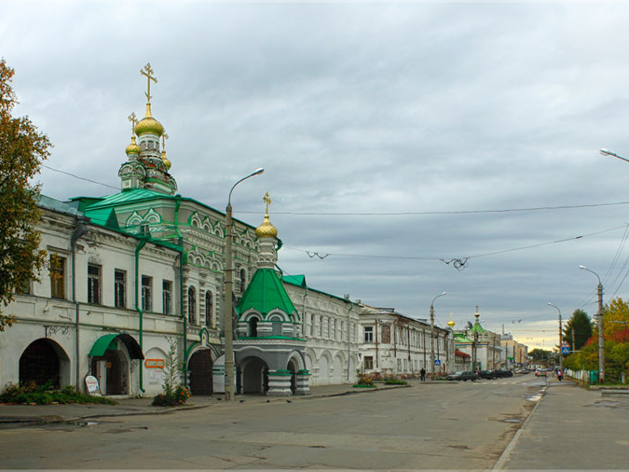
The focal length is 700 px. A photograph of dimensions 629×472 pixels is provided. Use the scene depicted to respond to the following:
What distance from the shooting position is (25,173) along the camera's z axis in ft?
54.0

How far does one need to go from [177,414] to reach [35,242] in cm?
726

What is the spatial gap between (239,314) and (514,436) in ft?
74.3

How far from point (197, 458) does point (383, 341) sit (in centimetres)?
6055

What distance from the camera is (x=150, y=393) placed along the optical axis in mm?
28867

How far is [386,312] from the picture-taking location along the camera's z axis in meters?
70.8

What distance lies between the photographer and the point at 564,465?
10.3 metres

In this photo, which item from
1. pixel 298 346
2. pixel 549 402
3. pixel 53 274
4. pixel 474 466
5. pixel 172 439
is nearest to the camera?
pixel 474 466

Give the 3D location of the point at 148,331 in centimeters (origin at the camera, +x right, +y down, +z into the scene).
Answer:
(-700, 403, 2919)

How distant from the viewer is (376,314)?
7036cm

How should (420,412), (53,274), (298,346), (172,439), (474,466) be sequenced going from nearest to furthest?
1. (474,466)
2. (172,439)
3. (53,274)
4. (420,412)
5. (298,346)

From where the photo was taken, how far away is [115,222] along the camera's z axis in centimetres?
2823

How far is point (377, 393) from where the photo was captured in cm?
4082

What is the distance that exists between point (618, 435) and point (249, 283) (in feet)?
82.8

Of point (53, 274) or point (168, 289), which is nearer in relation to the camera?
point (53, 274)

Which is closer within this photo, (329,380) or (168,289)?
(168,289)

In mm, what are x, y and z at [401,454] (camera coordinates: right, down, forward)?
(1421, 3605, 11679)

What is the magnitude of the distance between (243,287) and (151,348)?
33.7 feet

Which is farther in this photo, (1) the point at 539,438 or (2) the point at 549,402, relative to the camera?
(2) the point at 549,402

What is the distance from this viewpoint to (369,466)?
33.5 ft

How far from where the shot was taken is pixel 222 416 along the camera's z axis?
65.4 ft

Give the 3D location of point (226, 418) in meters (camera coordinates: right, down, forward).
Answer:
(-2.42, 5.02, 19.20)

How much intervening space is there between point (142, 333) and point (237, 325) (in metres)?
7.89
